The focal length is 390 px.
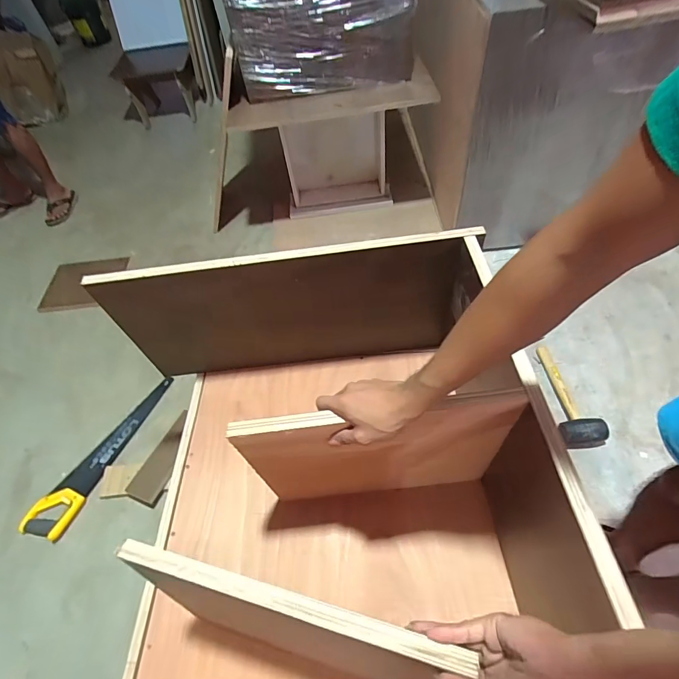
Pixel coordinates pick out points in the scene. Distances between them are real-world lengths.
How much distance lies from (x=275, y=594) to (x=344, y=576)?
1.073 ft

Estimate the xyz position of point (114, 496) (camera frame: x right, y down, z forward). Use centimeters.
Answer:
(-66.1, 46.3, 115.8)

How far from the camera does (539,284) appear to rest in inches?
13.10

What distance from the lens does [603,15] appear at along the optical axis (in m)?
0.827

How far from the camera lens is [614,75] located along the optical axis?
1.130 meters

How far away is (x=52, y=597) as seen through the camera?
3.361 feet

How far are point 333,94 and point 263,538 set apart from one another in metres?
1.536

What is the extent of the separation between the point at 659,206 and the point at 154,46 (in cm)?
277.1

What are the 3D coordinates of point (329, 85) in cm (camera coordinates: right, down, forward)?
(-3.8, -96.1, 149.0)

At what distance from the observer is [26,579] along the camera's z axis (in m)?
1.050

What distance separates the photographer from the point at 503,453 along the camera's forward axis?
628mm

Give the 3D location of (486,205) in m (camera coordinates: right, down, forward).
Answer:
(0.562, -0.511, 1.498)

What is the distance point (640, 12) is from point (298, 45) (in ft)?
3.196

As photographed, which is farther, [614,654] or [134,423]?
[134,423]

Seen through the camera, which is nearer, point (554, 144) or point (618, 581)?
point (618, 581)

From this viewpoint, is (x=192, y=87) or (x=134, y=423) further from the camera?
(x=192, y=87)

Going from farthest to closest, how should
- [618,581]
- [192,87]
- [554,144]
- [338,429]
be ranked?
[192,87] > [554,144] > [338,429] > [618,581]

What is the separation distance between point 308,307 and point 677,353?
1381mm

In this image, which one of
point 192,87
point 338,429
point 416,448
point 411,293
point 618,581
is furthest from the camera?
point 192,87

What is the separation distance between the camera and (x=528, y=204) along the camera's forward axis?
5.028ft

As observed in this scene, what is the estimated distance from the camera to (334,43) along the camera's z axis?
1375 millimetres

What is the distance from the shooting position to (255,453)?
57.0cm

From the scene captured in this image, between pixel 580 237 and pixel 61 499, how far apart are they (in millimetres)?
1425
